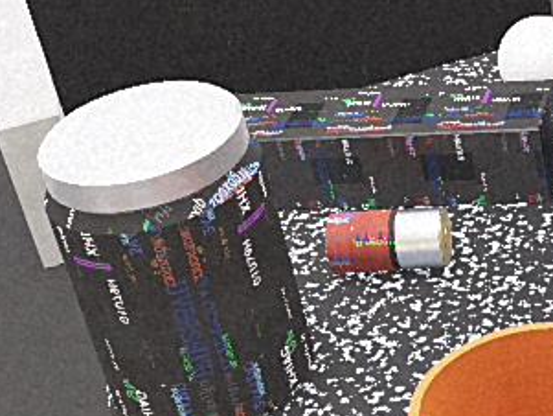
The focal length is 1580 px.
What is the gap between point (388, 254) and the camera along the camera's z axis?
66.6cm

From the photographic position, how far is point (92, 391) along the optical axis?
225.3 cm

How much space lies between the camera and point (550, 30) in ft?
2.49

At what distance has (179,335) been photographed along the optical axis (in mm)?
580

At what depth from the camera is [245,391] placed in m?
0.60

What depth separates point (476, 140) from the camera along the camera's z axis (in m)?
0.69
